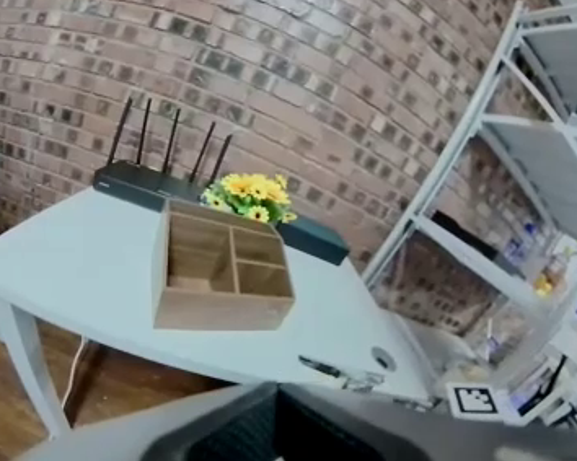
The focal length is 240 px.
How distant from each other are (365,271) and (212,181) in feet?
2.07

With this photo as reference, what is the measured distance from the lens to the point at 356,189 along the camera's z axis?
2.728 ft

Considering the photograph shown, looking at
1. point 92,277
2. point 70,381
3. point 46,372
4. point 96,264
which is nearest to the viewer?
point 92,277

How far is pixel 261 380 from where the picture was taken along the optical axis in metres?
0.28

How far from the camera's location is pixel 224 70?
0.64 metres

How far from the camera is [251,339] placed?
33.0 centimetres

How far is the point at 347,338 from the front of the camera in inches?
17.73

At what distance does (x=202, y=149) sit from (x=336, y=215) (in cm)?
48.6

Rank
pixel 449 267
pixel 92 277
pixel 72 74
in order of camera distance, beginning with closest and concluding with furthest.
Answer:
pixel 92 277 → pixel 72 74 → pixel 449 267

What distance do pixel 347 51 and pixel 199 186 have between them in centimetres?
59.4

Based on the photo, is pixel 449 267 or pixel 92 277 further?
pixel 449 267

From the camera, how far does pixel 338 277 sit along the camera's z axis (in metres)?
0.69

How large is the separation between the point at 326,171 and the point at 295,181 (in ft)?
0.34

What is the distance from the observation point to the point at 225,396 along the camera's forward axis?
8.4cm

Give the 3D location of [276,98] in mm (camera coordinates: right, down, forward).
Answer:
(-30, -389, 691)

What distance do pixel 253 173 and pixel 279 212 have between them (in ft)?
0.93

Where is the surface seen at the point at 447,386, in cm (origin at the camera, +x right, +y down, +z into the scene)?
(21.3, 19.5, 25.5)

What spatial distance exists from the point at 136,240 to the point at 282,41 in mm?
660

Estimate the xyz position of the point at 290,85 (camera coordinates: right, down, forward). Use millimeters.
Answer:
(13, -426, 682)

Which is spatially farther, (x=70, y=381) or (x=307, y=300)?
(x=70, y=381)

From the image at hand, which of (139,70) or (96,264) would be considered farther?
(139,70)

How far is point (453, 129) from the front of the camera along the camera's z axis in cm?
78.3

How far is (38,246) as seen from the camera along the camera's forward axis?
10.25 inches
